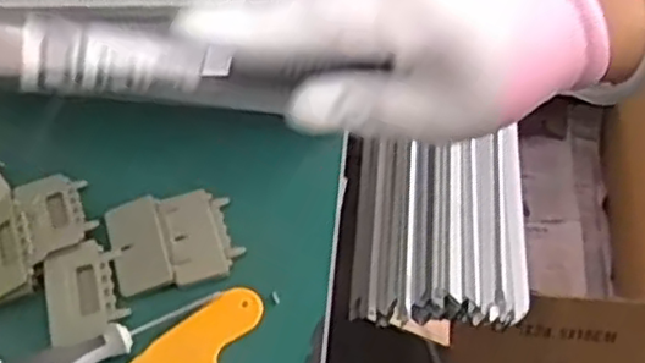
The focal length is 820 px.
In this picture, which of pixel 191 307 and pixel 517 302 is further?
pixel 517 302

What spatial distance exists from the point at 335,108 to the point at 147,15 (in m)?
0.342

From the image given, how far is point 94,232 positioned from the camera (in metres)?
0.660

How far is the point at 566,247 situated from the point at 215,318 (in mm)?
711

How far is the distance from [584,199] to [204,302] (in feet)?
2.537

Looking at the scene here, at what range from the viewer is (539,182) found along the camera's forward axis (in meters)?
1.215

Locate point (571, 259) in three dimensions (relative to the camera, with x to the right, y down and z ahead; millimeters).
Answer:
(358, 113, 1161)

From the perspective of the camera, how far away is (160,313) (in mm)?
618

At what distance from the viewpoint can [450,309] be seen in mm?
782

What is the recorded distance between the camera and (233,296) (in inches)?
24.49

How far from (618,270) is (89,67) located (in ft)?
3.699

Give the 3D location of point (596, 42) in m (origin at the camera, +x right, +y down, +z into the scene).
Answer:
(0.114, -0.058, 0.335)

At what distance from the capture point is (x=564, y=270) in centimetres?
114.8

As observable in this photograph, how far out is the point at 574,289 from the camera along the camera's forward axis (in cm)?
113.2

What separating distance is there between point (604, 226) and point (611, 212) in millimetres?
33

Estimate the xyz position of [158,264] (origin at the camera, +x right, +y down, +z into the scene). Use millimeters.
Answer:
(-127, 64, 642)

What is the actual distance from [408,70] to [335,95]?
0.030 meters

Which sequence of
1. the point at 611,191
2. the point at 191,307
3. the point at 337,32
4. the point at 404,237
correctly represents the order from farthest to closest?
1. the point at 611,191
2. the point at 404,237
3. the point at 191,307
4. the point at 337,32

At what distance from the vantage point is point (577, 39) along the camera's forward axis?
334 millimetres

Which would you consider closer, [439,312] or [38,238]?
[38,238]

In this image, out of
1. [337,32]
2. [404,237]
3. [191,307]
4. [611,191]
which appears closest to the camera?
[337,32]

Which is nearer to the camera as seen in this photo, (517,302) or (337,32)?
(337,32)

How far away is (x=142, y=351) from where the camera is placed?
593 millimetres
